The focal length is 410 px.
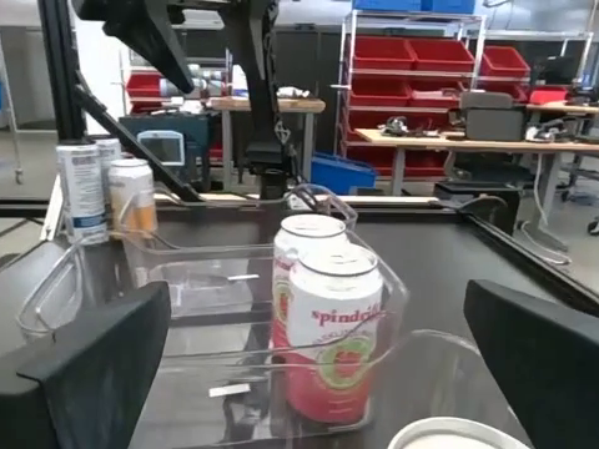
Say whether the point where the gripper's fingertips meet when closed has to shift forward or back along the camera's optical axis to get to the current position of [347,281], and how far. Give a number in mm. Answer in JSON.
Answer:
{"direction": "forward", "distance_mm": 157}

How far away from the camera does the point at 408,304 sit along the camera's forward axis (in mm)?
485

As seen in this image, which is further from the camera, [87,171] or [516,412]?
[87,171]

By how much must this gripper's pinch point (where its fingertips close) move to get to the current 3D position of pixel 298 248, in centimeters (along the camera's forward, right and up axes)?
(20.3, -0.5, 0.1)

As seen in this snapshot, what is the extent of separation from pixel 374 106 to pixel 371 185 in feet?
2.37

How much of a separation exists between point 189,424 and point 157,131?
226.5 centimetres

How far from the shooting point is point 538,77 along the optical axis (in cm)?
314.9

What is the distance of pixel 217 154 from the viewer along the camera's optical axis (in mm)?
2689

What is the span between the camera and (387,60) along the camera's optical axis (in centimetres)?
284.3

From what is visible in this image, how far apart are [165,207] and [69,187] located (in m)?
0.21

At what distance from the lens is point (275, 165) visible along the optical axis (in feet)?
2.39

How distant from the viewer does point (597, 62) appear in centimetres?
366.1

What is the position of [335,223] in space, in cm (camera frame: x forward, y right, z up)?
(35.1, 3.0, 0.1)

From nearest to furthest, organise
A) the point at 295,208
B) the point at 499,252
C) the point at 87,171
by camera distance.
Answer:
the point at 87,171 < the point at 499,252 < the point at 295,208

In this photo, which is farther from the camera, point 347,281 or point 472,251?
point 472,251

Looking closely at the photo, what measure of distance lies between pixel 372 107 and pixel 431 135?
0.64 meters

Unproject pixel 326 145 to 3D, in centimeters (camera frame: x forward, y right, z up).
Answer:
(300.9, 19.4, 58.7)

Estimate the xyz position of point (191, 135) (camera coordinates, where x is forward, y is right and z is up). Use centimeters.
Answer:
(235.5, -64.1, 52.8)

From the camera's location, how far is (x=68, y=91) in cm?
62.6

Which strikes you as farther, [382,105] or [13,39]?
[13,39]

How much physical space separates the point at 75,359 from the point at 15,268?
55.6 cm

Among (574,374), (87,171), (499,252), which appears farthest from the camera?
(499,252)

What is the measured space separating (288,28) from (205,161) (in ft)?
3.87

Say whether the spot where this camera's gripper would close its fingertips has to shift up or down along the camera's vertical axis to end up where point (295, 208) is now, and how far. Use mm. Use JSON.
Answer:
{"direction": "up", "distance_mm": 48}

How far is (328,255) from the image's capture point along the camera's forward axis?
11.30 inches

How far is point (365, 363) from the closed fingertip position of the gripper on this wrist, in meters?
0.20

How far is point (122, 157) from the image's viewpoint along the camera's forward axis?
624 millimetres
